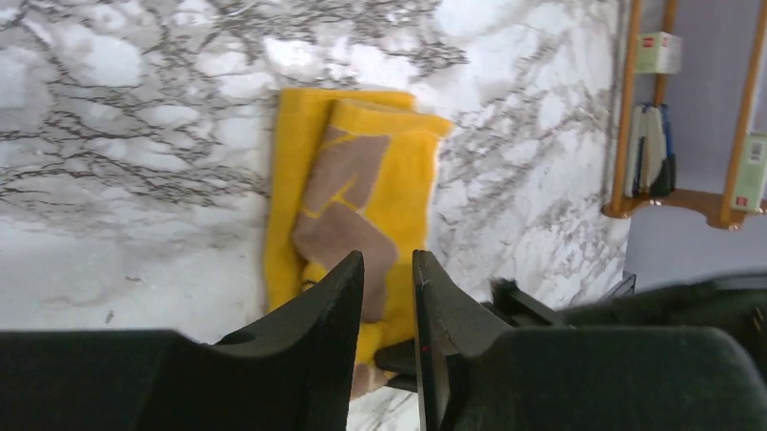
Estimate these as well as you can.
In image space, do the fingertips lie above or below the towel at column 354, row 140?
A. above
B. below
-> B. below
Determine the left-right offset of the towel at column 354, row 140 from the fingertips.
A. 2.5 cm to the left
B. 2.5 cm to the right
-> A. 2.5 cm to the left
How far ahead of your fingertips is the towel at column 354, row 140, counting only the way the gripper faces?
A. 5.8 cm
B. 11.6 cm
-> B. 11.6 cm
